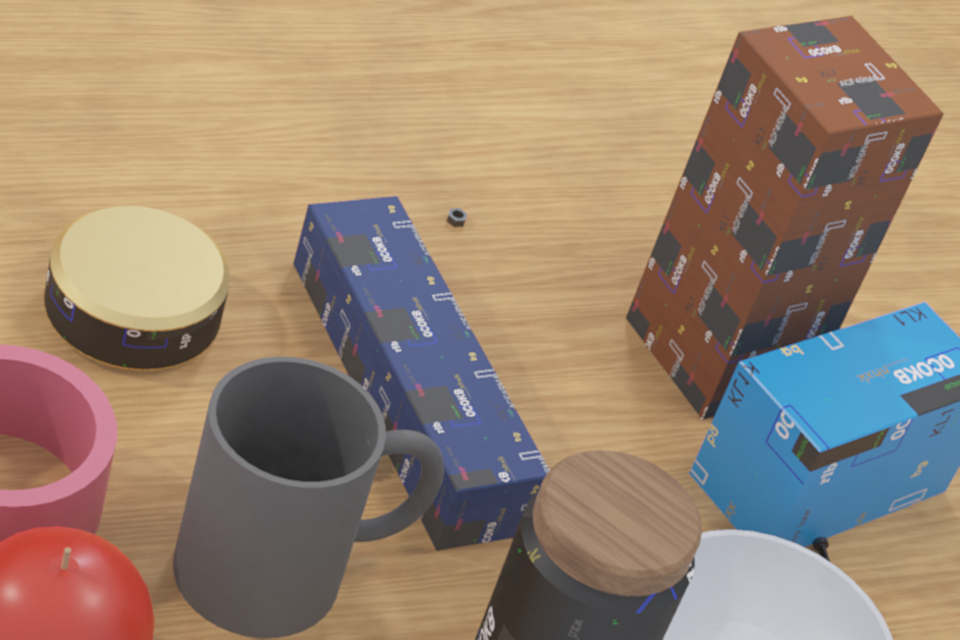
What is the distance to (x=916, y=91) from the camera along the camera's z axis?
3.451ft

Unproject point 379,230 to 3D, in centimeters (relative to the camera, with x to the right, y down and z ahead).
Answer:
(-4.9, -4.4, 111.4)

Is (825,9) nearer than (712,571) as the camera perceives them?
No

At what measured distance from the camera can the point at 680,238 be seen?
3.680ft

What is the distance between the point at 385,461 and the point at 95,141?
25.1cm

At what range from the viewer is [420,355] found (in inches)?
41.60

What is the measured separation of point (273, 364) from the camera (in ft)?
3.12

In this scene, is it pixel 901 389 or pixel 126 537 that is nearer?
pixel 126 537

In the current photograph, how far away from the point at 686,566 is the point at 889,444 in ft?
0.73

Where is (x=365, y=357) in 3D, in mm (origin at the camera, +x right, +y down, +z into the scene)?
(-54, 18, 1074)

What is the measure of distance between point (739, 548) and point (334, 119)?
0.36m

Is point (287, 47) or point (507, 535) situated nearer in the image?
point (507, 535)

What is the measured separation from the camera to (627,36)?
136.7 centimetres

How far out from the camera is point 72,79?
1.21 metres

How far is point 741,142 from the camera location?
1.07 metres

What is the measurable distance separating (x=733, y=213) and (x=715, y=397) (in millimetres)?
99

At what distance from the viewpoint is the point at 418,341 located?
1.06 metres
